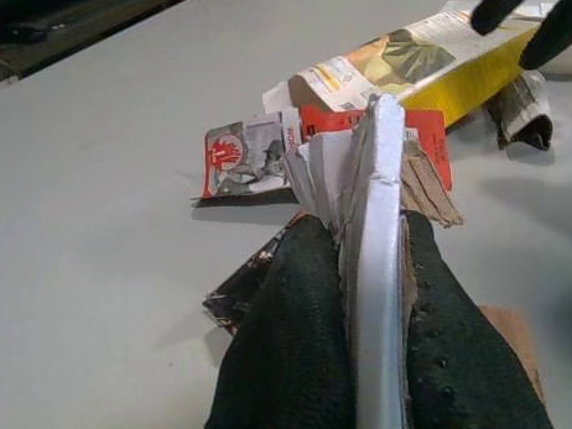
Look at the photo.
1. Which is at a greater distance from the camera, the spot at pixel x=373, y=73 or the spot at pixel x=531, y=229?
It would be the spot at pixel x=373, y=73.
2. Depth of the spot at pixel x=306, y=329 from the viewer? In millimetres, please. No need to be exact.
64 millimetres from the camera.
3. Checking: how far is the spot at pixel x=535, y=134 from my camera right now? In millimetres, please. No need to be exact.
About 320 millimetres from the camera.
4. State how much farther from the camera the spot at pixel x=181, y=242 is than the spot at pixel x=243, y=287. In millimetres, please. No need to be exact.
Close to 90 millimetres.
5. Quick one: depth of the spot at pixel x=481, y=188? In millimetres, please. No need to be exact.
I'd say 299 millimetres.
6. how far between the spot at pixel x=181, y=242 and the spot at pixel x=535, y=134
In millimetres, please. No need to be exact.
Best guess: 235 millimetres.
